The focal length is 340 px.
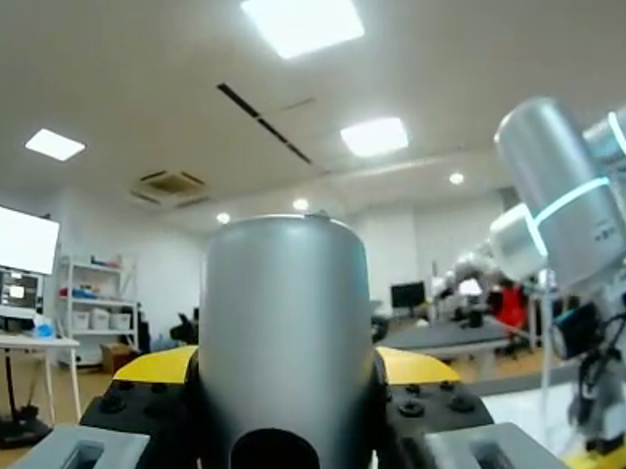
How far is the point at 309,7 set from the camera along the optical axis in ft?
5.37

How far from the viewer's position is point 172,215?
5.21 m

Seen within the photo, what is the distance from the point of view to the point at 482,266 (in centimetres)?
155.5

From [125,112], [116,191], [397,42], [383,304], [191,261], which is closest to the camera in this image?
[397,42]

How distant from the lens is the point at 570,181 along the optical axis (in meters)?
0.25

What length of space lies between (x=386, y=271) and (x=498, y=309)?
186.4 centimetres

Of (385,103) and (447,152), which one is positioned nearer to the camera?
(385,103)

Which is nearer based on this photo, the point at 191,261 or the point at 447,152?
the point at 447,152

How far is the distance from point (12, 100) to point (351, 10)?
296.3 cm

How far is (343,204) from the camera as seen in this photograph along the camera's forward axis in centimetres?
513.5

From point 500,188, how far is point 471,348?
4241 millimetres

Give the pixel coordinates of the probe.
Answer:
[285, 292]

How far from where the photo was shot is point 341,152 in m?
3.72

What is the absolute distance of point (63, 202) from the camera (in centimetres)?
382.8

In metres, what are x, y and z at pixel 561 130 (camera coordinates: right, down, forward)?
(0.250, -0.096, 0.261)

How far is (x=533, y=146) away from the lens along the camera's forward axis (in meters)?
0.27

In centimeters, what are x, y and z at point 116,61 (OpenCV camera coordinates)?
(-142.8, -123.9, 192.7)

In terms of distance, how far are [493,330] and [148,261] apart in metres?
4.88
